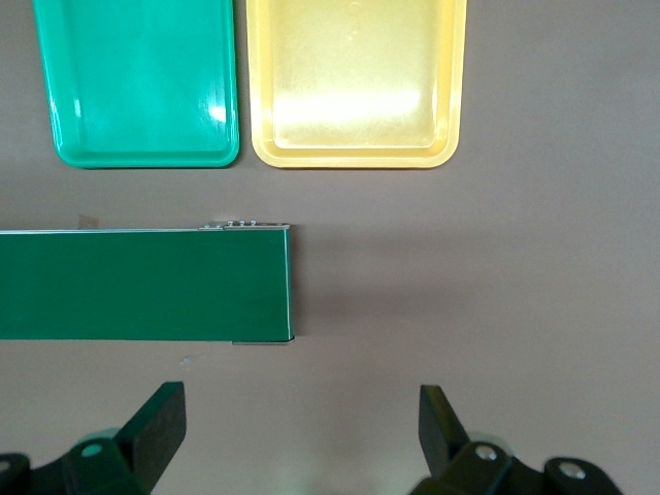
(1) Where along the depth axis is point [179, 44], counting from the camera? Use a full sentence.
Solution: From the viewpoint of this photo, point [179, 44] is 52 cm away.
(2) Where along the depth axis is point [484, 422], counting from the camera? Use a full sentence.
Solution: From the viewpoint of this photo, point [484, 422] is 62 cm away.
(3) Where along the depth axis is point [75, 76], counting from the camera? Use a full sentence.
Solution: From the viewpoint of this photo, point [75, 76] is 54 cm away.
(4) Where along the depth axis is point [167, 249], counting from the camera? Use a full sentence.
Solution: From the viewpoint of this photo, point [167, 249] is 51 cm away.
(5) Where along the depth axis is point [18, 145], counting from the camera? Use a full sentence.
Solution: From the viewpoint of this photo, point [18, 145] is 56 cm away.
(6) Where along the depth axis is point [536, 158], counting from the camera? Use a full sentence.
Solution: From the viewpoint of this photo, point [536, 158] is 53 cm away.
